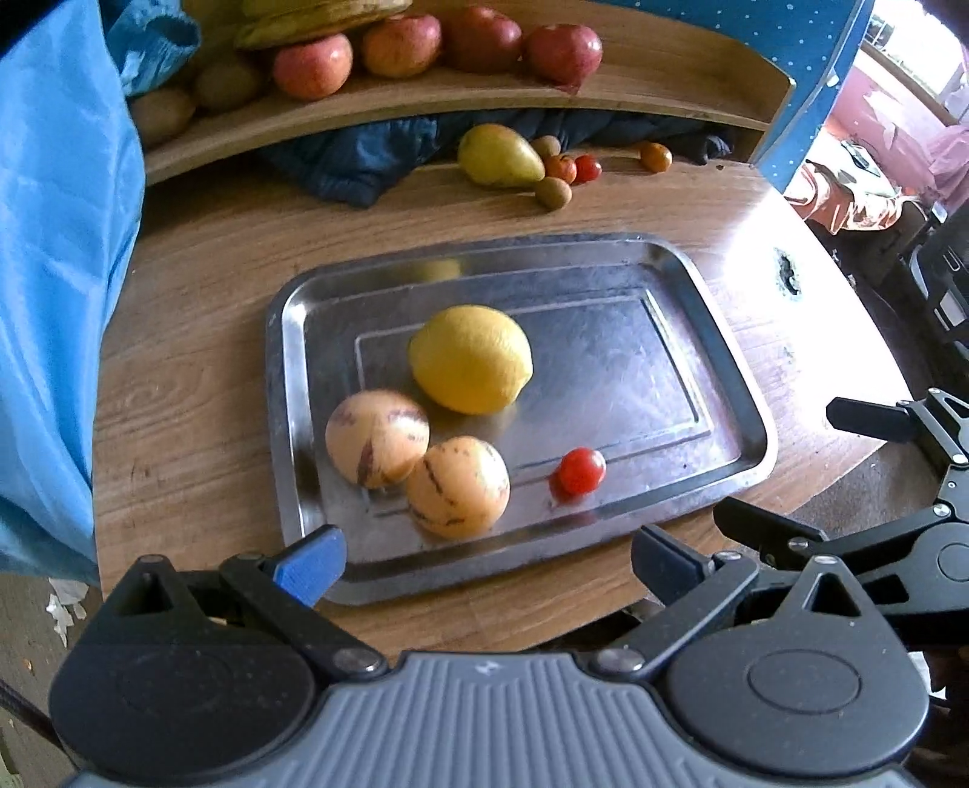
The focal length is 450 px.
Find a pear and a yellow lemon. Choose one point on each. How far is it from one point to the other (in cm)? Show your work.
Pear: at (496, 154), depth: about 29.8 cm
Yellow lemon: at (469, 357), depth: about 21.4 cm
Gap in the image plane: about 17.1 cm
Depth gap = 29.8 - 21.4 = 8.4 cm
Straight-line distance = sqrt(gap in the image plane^2 + depth gap^2) = sqrt(17.1^2 + 8.4^2) = 19.1 cm
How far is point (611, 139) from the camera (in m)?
0.38
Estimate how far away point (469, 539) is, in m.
0.23
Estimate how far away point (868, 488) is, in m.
1.10
